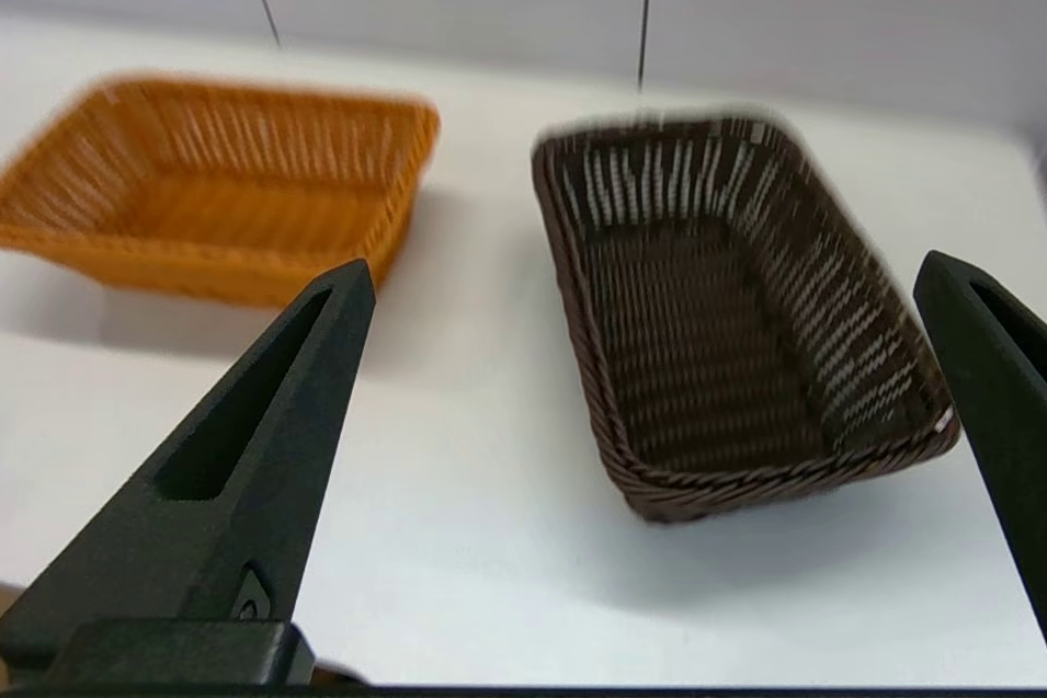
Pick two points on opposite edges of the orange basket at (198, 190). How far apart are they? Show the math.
Physical span ≈ 30.2 cm
Edges: (0, 174), (410, 209)
Apparent span = √((410 − 0)² + (209 − 174)²) = 411 px
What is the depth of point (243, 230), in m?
0.586
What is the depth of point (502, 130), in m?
0.676
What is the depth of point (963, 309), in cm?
10.9
